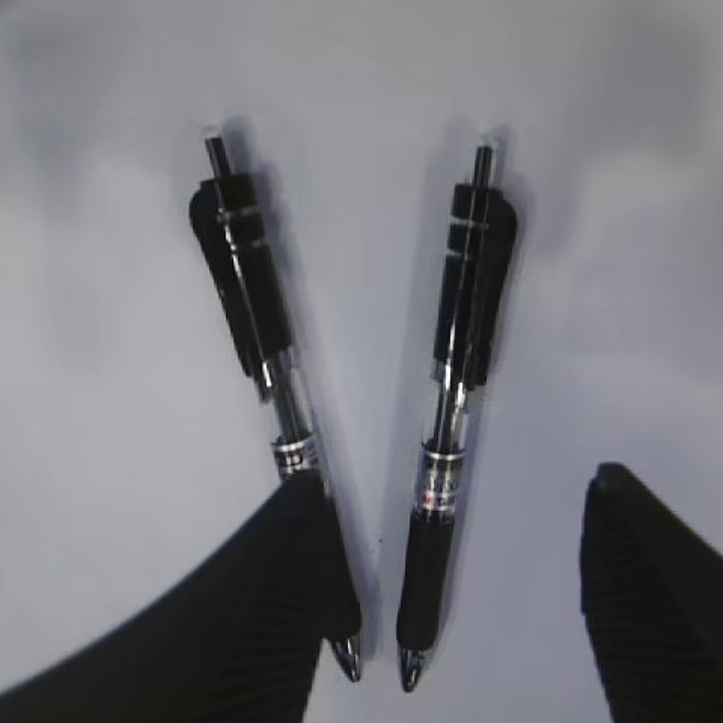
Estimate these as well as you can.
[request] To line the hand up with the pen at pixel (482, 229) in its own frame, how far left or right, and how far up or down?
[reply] right 0.9 centimetres and up 2.4 centimetres
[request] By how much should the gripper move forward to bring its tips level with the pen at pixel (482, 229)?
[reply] about 6.6 centimetres
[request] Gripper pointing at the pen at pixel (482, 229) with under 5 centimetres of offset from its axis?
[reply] yes
